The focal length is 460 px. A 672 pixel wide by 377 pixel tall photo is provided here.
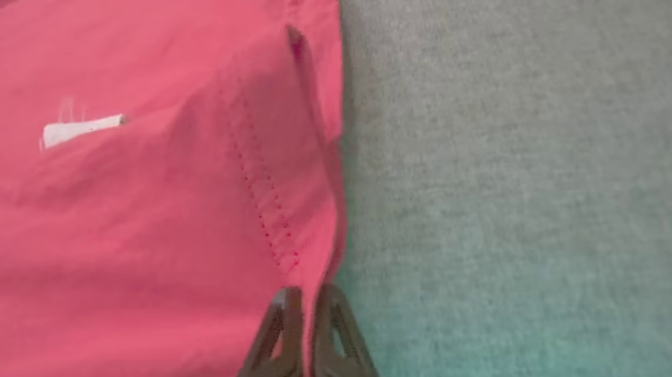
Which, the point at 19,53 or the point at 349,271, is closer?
the point at 349,271

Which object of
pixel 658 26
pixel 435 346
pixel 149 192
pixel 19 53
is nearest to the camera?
pixel 435 346

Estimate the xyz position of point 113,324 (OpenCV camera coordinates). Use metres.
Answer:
(-0.057, 0.035, 0.110)

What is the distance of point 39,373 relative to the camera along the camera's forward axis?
102 mm

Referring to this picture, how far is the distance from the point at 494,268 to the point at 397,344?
0.029m

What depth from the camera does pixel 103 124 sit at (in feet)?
0.456

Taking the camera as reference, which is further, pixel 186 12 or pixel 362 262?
pixel 186 12

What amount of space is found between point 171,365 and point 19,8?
0.219 metres

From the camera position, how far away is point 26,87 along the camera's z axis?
17.9 cm

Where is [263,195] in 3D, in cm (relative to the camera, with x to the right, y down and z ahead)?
(-1.8, 0.2, 11.5)

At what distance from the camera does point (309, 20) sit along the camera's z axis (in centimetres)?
15.6

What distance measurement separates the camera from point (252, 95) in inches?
4.73

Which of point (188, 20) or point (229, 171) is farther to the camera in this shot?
point (188, 20)

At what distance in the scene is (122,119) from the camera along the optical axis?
0.140 meters

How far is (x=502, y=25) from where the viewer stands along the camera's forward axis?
0.154 m

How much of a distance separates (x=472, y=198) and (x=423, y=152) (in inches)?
0.76

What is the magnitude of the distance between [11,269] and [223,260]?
0.206 ft

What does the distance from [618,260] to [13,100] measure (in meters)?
0.208

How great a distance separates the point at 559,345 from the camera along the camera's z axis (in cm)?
9.7

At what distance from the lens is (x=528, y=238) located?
11.2cm

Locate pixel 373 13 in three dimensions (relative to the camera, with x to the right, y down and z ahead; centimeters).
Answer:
(1.2, -5.9, 16.9)

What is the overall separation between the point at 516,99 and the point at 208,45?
0.101 meters

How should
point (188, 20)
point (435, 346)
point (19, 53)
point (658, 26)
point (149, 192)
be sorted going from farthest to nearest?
point (19, 53)
point (188, 20)
point (658, 26)
point (149, 192)
point (435, 346)
